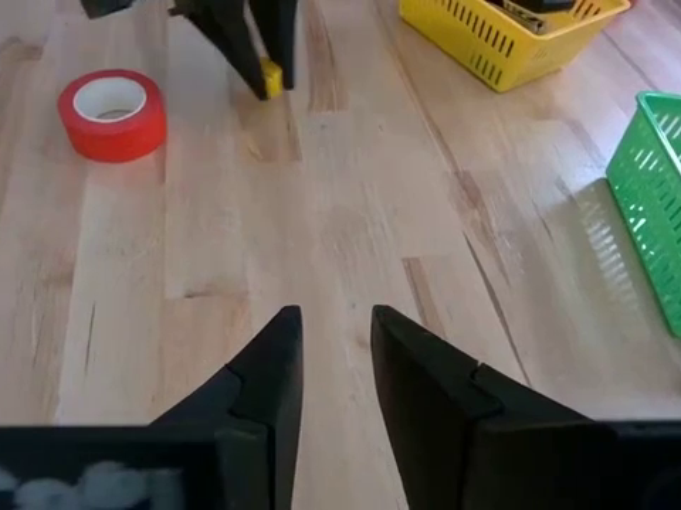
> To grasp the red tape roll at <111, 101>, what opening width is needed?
The red tape roll at <111, 101> has a width of 5.8 cm.
